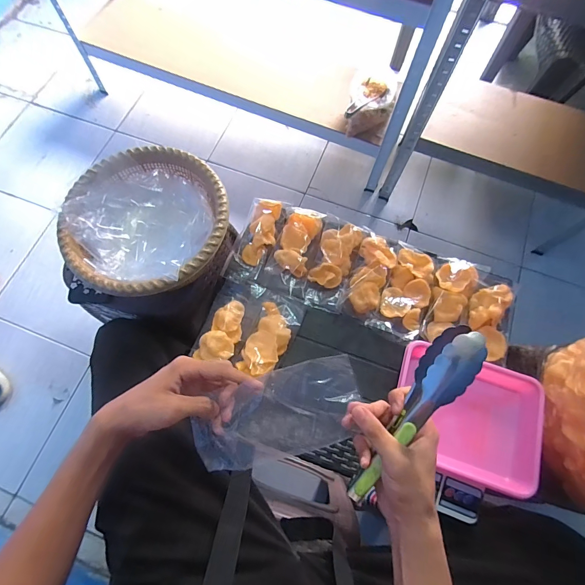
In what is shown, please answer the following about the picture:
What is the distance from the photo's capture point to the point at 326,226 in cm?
67.9

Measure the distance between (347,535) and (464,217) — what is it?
1.138 metres

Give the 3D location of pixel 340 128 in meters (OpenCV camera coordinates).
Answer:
(0.158, -0.532, 1.097)

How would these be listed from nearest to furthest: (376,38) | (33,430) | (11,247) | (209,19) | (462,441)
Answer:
(462,441) < (33,430) < (11,247) < (209,19) < (376,38)

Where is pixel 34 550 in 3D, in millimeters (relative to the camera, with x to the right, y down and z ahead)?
(-235, 235, 305)

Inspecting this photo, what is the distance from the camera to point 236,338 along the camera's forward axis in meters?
0.607

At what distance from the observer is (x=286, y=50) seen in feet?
4.401

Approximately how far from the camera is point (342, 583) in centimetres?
42.4

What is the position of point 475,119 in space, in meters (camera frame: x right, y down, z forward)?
(0.548, -0.517, 1.014)

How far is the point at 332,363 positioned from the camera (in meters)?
0.369

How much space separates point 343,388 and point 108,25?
1580 mm

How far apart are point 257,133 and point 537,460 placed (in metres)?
1.374

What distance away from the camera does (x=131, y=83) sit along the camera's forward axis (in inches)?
53.75

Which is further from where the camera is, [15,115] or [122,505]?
[15,115]

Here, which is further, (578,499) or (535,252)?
(535,252)

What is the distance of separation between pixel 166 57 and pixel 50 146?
0.575 m

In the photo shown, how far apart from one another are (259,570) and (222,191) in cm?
53.7

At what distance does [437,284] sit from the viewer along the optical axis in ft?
2.136

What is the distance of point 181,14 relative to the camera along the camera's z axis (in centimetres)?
130.0

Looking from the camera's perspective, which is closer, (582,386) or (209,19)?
(582,386)

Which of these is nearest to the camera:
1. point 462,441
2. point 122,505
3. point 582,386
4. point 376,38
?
point 122,505

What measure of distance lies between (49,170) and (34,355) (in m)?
0.719

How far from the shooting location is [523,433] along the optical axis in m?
0.536
